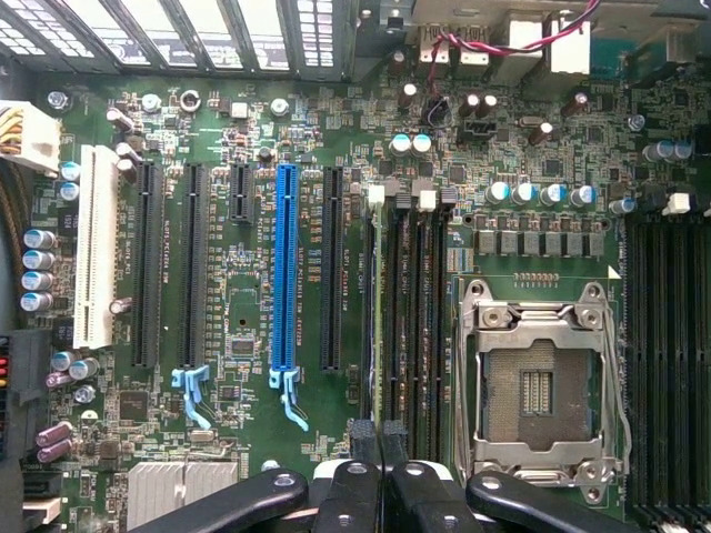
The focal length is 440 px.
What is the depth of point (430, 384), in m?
0.20
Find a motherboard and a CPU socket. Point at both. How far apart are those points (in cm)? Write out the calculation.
Motherboard: pixel (287, 261), depth ≈ 19.3 cm
CPU socket: pixel (537, 378), depth ≈ 20.1 cm
Offset in the image plane ≈ 12.6 cm
Depth offset = 20.1 - 19.3 = 0.8 cm
Total distance = √(offset in the image plane² + depth offset²) = √(12.6² + 0.8²) = 12.6 cm
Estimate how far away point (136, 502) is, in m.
0.18
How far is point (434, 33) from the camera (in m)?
0.19
